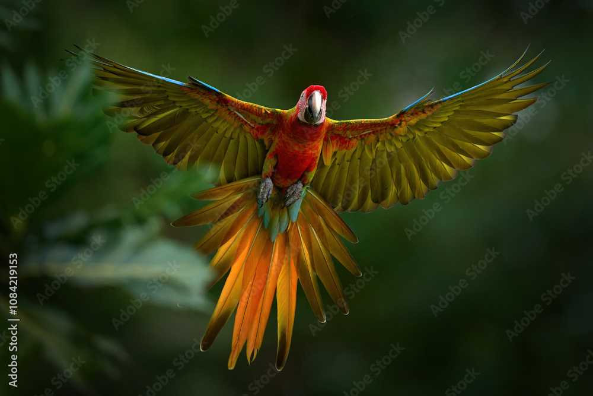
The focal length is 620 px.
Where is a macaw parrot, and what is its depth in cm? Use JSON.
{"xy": [299, 179], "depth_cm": 136.2}
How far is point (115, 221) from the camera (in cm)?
87.2
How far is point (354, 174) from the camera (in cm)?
144.2
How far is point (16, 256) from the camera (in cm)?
85.3
